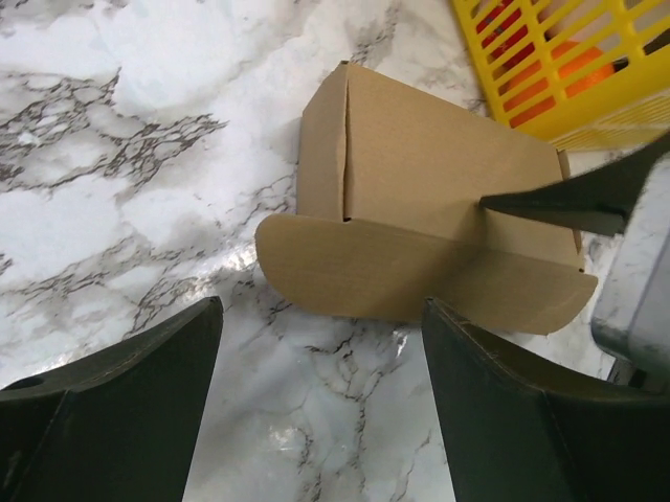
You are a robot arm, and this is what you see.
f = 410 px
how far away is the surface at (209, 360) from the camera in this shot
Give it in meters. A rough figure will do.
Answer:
0.14 meters
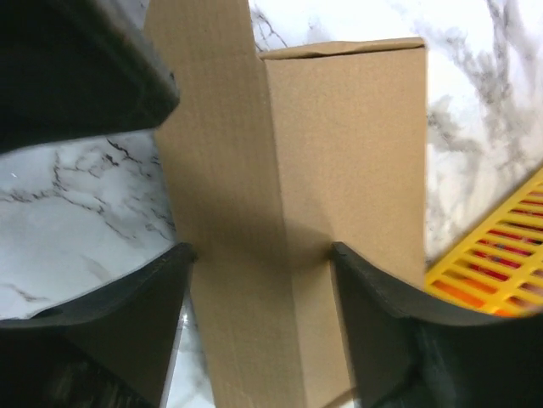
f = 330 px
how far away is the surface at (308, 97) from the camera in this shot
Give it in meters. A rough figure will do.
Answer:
0.12 meters
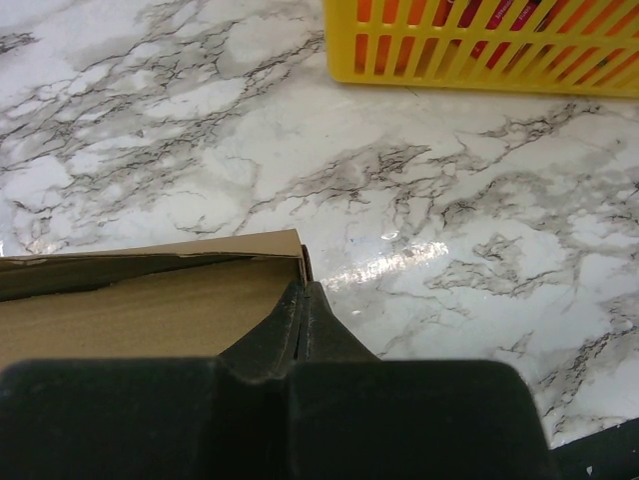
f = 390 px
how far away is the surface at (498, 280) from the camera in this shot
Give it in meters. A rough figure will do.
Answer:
0.26 meters
